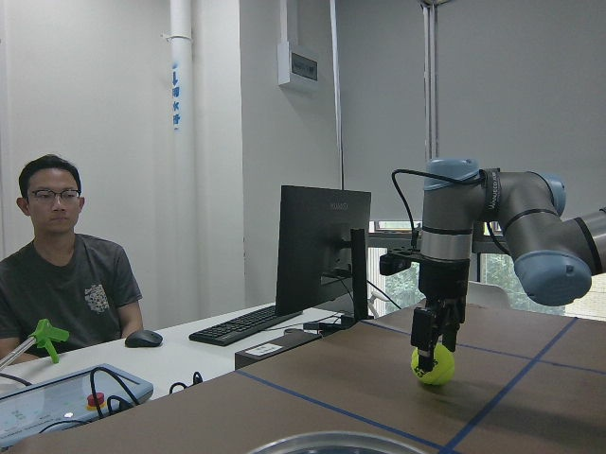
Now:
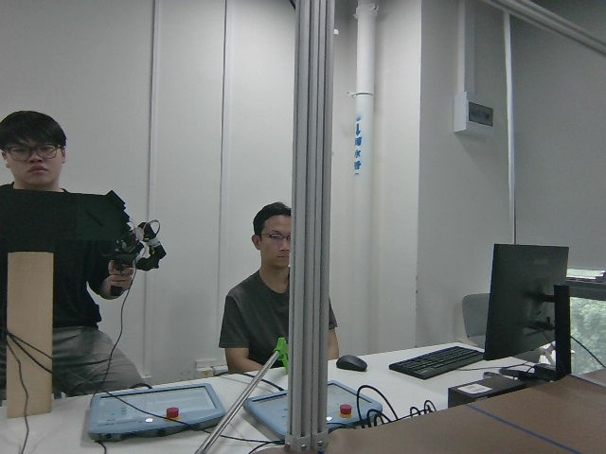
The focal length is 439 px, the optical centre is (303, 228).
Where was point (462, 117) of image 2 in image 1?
[286, 69]
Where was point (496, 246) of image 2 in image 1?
[284, 188]
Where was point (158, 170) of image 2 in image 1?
out of view
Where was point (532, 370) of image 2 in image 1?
[339, 320]
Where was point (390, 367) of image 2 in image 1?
[190, 337]
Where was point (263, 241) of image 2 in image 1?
[30, 203]
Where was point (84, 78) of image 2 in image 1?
out of view
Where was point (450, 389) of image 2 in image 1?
[236, 353]
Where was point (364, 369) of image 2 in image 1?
[158, 344]
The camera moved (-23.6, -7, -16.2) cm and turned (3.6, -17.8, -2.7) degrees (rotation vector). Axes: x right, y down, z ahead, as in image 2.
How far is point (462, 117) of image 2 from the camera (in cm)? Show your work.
In image 1: (286, 69)
Lens distortion: small
With the camera's turn undone = (286, 69) rotated by (-3.6, 17.8, 2.7) degrees = (431, 97)
Shift in x = 431 - 462 = -31 px
Pixels from centre = 431 - 303 = 128 px
Depth = (focal length × move right - pixels from centre × move ahead) / shift = (439 × (-23.6) - 128 × (-16.2)) / (-31) = (-10360.4 - (-2073.6)) / (-31) = -8286.8 / (-31) = 267.3 cm
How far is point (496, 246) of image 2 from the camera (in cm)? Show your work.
In image 1: (284, 188)
Lens distortion: small
With the camera's turn undone = (284, 188) rotated by (-3.6, 17.8, 2.7) degrees = (424, 217)
Shift in x = 424 - 496 = -72 px
Pixels from centre = 424 - 303 = 121 px
Depth = (focal length × move right - pixels from centre × move ahead) / shift = (439 × (-23.6) - 121 × (-16.2)) / (-72) = (-10360.4 - (-1960.2)) / (-72) = -8400.2 / (-72) = 116.7 cm
